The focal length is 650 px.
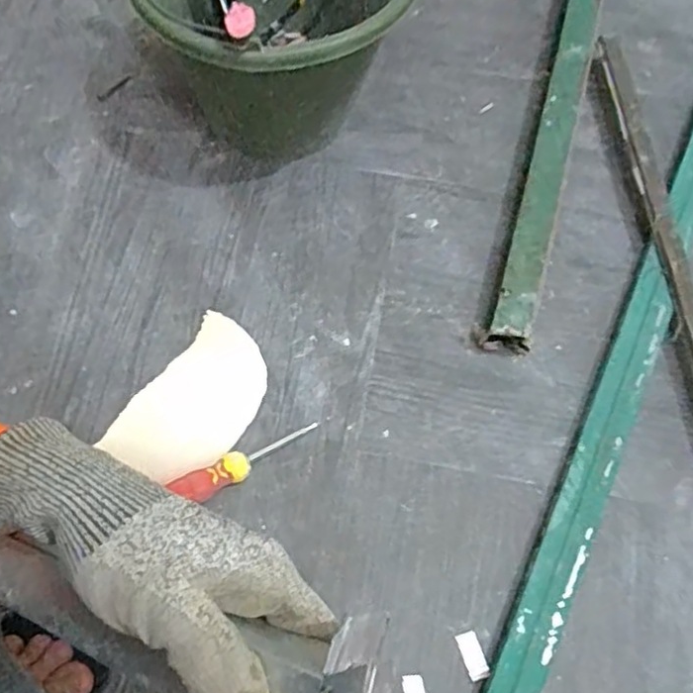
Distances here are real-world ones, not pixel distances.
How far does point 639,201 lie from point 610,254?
60 mm

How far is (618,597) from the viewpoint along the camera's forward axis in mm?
542

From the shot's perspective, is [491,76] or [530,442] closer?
[530,442]

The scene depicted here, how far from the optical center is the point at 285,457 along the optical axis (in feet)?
1.89

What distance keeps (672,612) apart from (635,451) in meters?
0.14

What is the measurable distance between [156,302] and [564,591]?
449mm

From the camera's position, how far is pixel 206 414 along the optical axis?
56.1 centimetres

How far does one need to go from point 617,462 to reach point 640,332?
13.2 centimetres

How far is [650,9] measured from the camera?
2.726 feet

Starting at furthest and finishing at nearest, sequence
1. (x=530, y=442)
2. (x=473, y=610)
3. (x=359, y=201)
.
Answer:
(x=359, y=201) > (x=530, y=442) > (x=473, y=610)

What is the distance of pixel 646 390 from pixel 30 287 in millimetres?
594

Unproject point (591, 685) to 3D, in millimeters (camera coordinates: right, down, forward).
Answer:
(195, 275, 509)

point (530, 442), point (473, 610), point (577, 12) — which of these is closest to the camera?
point (473, 610)

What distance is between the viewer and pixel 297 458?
0.58 m

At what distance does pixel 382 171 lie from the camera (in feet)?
2.39

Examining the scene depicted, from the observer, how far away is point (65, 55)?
0.78m

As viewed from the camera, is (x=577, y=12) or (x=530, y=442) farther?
(x=577, y=12)

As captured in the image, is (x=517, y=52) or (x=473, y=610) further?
(x=517, y=52)

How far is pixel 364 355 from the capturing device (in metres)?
0.63

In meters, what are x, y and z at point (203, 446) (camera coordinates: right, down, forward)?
(-0.125, 0.090, 0.548)

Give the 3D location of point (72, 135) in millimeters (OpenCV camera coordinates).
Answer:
(-300, -222, 727)

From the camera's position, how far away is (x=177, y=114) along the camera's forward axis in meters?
0.74

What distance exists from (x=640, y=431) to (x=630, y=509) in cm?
7.2
